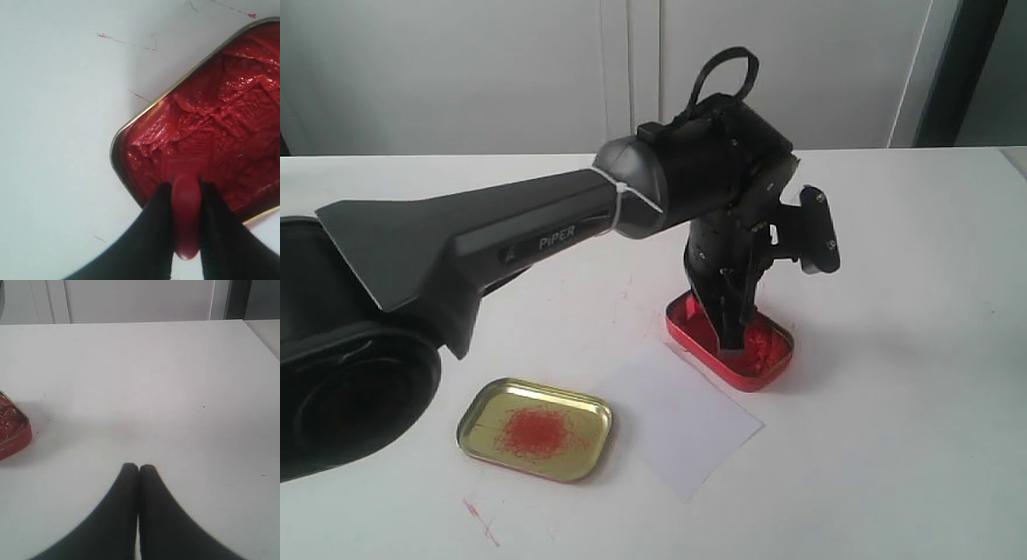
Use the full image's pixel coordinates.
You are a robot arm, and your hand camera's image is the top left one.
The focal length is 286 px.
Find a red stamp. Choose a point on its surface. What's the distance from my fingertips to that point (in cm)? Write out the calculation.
Where the fingertips would meet: at (184, 203), depth: about 12.0 cm
Red stamp: at (186, 224), depth: about 10.3 cm
Forward = object depth - fingertip depth = 10.3 - 12.0 = -1.7 cm
Right of the fingertips: about 0.0 cm
Down from the fingertips: about 0.3 cm
Distance = sqrt(forward^2 + right^2 + down^2) = sqrt((-1.7)^2 + 0.0^2 + 0.3^2) = 1.7 cm
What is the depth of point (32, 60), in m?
0.210
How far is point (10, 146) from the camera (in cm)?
24.9
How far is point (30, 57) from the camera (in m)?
0.210
